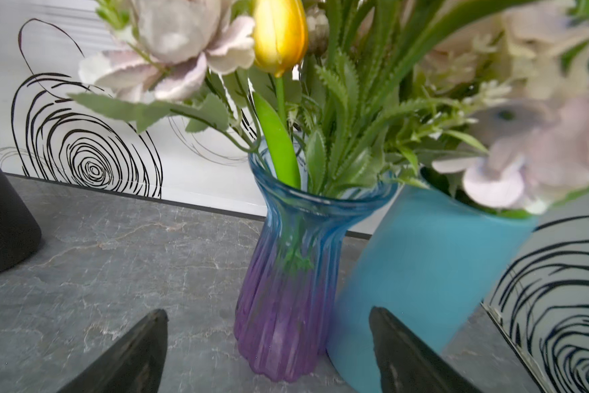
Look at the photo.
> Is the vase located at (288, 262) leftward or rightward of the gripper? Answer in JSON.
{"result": "right"}
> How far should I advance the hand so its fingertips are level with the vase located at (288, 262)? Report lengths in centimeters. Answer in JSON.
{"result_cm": 7.7}
